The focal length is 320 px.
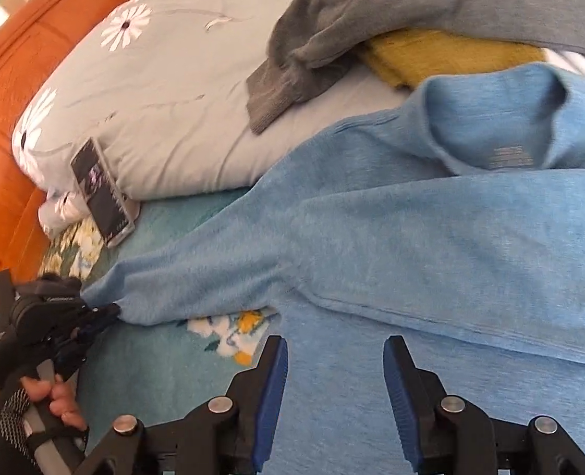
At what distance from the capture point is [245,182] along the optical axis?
0.995 feet

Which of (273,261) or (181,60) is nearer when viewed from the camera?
(273,261)

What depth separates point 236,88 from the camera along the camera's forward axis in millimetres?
347

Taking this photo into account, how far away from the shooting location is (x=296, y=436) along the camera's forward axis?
0.178 m

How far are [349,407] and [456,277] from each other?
102 mm

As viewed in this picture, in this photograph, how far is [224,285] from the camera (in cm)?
27.3

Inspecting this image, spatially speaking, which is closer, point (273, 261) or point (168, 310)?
point (273, 261)

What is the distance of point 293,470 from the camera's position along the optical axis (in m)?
0.166

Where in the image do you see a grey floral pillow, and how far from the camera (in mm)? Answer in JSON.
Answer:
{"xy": [168, 103], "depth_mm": 413}

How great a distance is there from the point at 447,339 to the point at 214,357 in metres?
0.181

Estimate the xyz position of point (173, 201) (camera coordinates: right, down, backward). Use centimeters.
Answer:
(-15.4, -4.7, -39.4)

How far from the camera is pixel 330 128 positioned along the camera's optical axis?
237 millimetres

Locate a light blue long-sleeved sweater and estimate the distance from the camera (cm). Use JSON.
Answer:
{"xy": [491, 270], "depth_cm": 16.2}

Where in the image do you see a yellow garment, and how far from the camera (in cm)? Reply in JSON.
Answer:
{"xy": [444, 56], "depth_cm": 16.4}

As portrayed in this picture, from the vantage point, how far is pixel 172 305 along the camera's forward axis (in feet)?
0.981

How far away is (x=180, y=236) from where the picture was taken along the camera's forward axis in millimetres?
352

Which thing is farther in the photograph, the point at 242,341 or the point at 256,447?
the point at 242,341

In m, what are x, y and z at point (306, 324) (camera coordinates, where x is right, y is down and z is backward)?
(0.009, 0.059, -0.213)

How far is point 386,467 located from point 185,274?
0.242m

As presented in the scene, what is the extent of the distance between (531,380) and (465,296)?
0.064m
